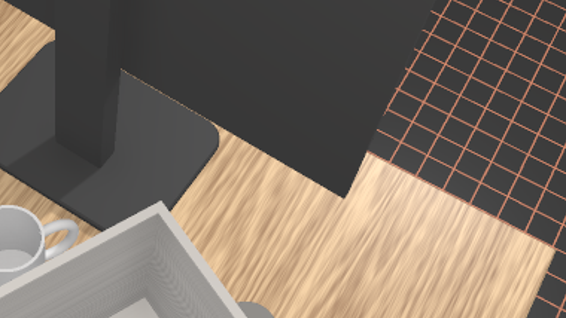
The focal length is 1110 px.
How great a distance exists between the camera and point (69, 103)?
3.385ft

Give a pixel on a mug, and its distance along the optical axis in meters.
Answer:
(12, 244), 1.028 meters

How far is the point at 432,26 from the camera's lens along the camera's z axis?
2240 mm

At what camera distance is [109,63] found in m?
0.954

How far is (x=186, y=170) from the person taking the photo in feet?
3.651

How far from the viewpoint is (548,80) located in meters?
2.214

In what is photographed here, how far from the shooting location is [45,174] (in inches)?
42.59
